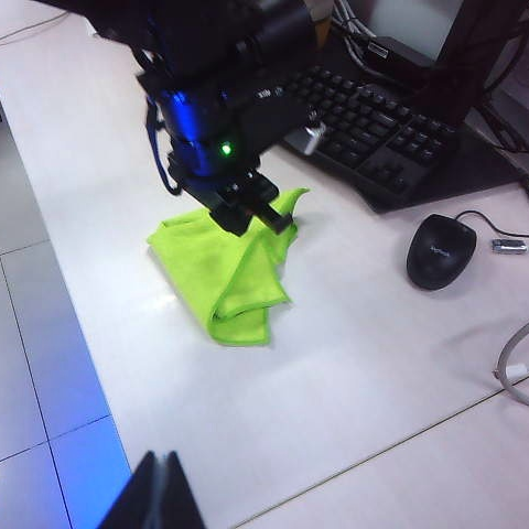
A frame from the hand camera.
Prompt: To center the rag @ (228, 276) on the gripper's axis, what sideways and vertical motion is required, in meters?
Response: Right: 0.024 meters / down: 0.199 meters

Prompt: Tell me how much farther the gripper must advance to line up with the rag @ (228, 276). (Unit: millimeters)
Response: 370 millimeters

